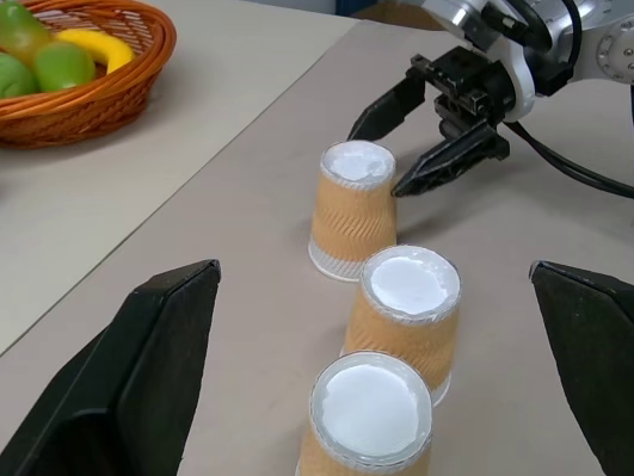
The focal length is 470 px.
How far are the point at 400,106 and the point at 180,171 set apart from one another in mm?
210

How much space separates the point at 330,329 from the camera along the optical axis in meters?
0.311

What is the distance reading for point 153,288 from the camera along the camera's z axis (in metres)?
0.079

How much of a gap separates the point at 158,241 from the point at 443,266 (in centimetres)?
23.5

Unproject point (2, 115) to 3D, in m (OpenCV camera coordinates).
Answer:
(-0.260, -0.102, 0.397)

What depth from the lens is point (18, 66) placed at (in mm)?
450

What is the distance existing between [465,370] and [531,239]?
0.143 metres

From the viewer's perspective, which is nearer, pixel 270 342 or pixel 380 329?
pixel 380 329

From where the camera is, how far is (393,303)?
0.230m

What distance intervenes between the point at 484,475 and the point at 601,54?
0.286m

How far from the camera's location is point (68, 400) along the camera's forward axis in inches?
2.39

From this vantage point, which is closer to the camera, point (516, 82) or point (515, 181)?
point (516, 82)

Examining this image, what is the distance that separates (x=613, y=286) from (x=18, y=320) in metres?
0.358

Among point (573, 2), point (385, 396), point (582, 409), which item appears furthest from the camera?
point (573, 2)

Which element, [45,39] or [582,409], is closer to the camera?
[582,409]

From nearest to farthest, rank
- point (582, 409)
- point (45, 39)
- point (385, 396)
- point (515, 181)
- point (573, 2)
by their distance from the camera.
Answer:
point (582, 409) < point (385, 396) < point (573, 2) < point (515, 181) < point (45, 39)

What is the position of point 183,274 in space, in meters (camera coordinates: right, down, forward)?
(-0.025, 0.007, 0.088)

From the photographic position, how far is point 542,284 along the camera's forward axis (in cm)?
9.4

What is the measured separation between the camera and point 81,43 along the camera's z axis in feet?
1.788

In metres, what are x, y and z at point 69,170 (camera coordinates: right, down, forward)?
(-0.230, -0.064, 0.445)

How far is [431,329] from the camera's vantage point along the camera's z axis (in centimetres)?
23.1

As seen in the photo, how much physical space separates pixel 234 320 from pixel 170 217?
0.415ft

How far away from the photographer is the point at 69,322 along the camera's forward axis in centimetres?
32.2
